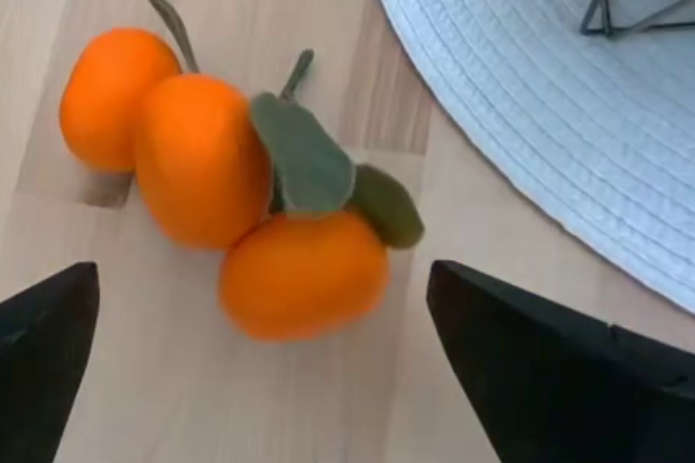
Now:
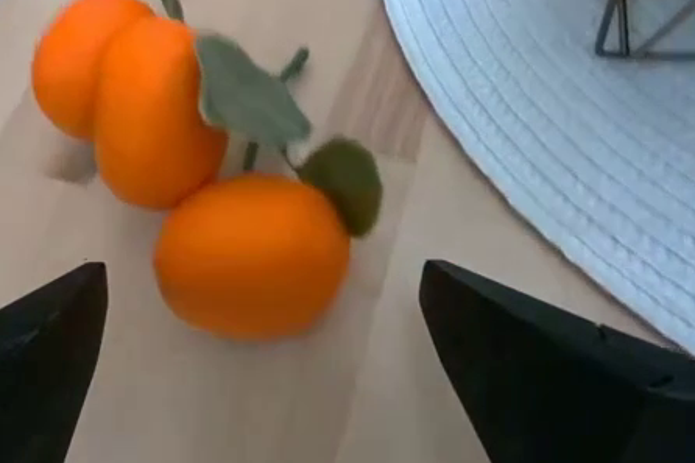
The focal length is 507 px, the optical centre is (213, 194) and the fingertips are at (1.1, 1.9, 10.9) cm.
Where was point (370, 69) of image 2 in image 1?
[372, 62]
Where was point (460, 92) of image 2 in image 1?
[460, 81]
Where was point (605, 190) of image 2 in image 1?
[595, 165]
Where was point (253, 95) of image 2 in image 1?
[303, 148]
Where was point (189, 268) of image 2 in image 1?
[259, 308]
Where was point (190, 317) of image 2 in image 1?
[261, 340]
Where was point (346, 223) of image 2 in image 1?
[382, 238]
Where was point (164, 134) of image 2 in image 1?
[220, 191]
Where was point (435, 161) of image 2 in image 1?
[443, 148]
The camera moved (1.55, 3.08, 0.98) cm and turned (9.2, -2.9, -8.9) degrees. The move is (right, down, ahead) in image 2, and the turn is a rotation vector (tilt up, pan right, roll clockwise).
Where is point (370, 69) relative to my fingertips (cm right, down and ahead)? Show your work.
Same point in image 1: (372, 62)
Lens distortion: small
Corrected for the turn = (372, 62) rotated by (-9.2, 2.9, 8.9) degrees = (409, 172)
Shift in y = 172 − 69 = 103 px
Pixels from centre = 172 − 194 = -22 px
Depth = (focal length × move down − pixels from centre × move ahead) ÷ shift = (507 × 3.08 − (-22) × 0.98) ÷ 103 = (1561.56 − (-21.56)) ÷ 103 = 1583.12 ÷ 103 = 15.4 cm
Right of the camera = (x − centre x) × depth ÷ focal length = (370 − 213) × 15.4 ÷ 507 = 4.8 cm
Down from the camera = (y − centre y) × depth ÷ focal length = (69 − 194) × 15.4 ÷ 507 = -3.8 cm
Offset = (right, down, depth) − fingertips = (4.8, -3.8, 15.4) − (1.1, 1.9, 10.9) = (3.7, -5.7, 4.5) cm
Would the fingertips close on that exact spot? no
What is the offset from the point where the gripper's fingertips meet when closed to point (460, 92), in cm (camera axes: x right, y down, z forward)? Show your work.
Same point in image 1: (460, 81)
Lens distortion: small
Corrected for the turn = (460, 81) rotated by (-9.2, 2.9, 8.9) degrees = (497, 204)
Shift in y = 204 − 92 = 112 px
Pixels from centre = 204 − 194 = 10 px
Depth = (focal length × move down − pixels from centre × move ahead) ÷ shift = (507 × 3.08 − 10 × 0.98) ÷ 112 = (1561.56 − 9.8) ÷ 112 = 1551.76 ÷ 112 = 13.9 cm
Right of the camera = (x − centre x) × depth ÷ focal length = (460 − 213) × 13.9 ÷ 507 = 6.8 cm
Down from the camera = (y − centre y) × depth ÷ focal length = (92 − 194) × 13.9 ÷ 507 = -2.8 cm
Offset = (right, down, depth) − fingertips = (6.8, -2.8, 13.9) − (1.1, 1.9, 10.9) = (5.7, -4.7, 3.0) cm
Would the fingertips close on that exact spot? no
